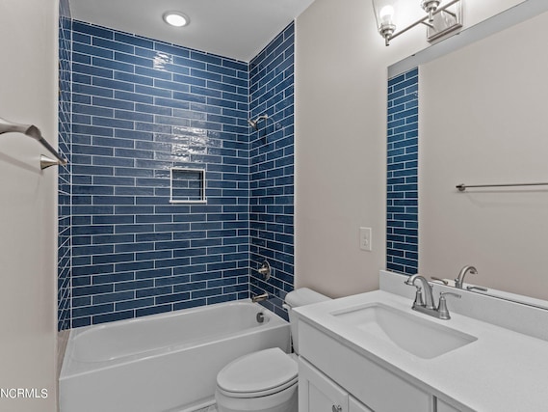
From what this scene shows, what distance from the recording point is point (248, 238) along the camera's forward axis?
9.50 ft

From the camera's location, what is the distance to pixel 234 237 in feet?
9.27

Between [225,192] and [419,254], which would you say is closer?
[419,254]

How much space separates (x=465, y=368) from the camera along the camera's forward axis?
0.81 metres

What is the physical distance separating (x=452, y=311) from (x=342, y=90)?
4.28ft

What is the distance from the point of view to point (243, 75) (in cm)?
289

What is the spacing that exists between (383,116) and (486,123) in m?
0.50

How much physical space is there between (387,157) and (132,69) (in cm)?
208

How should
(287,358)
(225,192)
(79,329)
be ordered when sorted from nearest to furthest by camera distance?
(287,358), (79,329), (225,192)

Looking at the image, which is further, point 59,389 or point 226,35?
point 226,35

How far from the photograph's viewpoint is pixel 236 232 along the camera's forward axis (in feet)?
9.31

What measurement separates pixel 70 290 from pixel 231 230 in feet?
4.31

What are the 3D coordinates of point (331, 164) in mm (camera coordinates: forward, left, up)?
(1919, -364, 262)

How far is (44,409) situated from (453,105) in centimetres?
186

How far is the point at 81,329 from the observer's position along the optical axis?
7.14ft

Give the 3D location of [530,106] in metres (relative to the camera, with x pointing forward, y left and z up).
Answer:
(1.02, -0.85, 0.33)

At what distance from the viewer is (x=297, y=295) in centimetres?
201

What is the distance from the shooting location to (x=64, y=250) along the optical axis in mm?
1808

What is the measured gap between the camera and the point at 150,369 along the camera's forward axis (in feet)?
5.84

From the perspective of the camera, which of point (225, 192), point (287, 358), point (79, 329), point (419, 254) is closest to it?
point (419, 254)

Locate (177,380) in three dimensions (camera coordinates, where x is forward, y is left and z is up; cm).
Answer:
(185, 59, -107)

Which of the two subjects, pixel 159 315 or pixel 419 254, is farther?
pixel 159 315

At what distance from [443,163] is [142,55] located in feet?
7.74
